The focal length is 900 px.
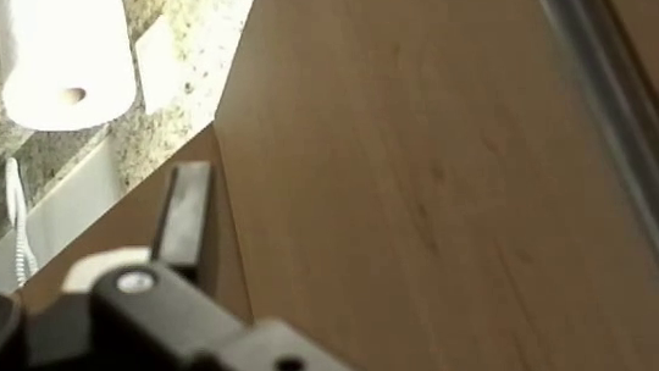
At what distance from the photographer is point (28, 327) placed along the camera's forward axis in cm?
11.2

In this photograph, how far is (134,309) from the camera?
111 mm

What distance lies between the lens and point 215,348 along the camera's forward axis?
0.098 m

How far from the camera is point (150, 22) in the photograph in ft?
3.929

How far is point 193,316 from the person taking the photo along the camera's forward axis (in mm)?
110

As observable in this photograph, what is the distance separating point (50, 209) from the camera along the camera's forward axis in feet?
4.517

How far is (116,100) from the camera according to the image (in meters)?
1.082

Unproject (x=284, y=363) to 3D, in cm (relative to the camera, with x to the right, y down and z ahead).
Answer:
(-0.5, 1.8, 9.5)

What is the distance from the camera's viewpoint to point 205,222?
5.46 inches

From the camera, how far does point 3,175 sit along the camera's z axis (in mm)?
1468

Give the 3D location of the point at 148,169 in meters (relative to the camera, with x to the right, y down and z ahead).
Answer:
(-0.238, -0.022, 1.165)
